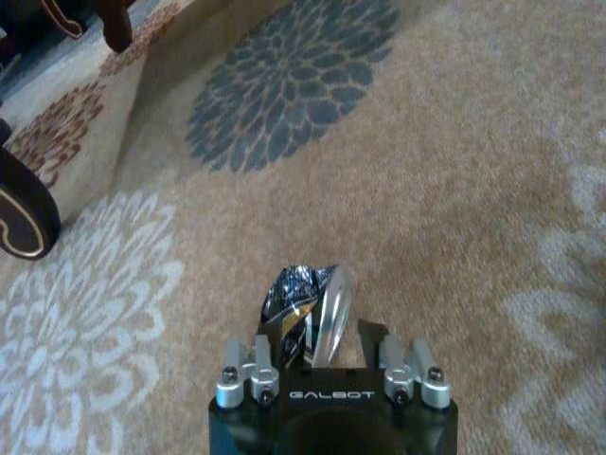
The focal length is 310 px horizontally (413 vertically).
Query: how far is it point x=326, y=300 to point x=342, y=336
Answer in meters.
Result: 0.033 meters
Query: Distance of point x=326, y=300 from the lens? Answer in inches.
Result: 8.8 inches
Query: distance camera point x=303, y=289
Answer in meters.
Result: 0.233 meters
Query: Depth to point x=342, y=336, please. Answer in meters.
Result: 0.240 meters
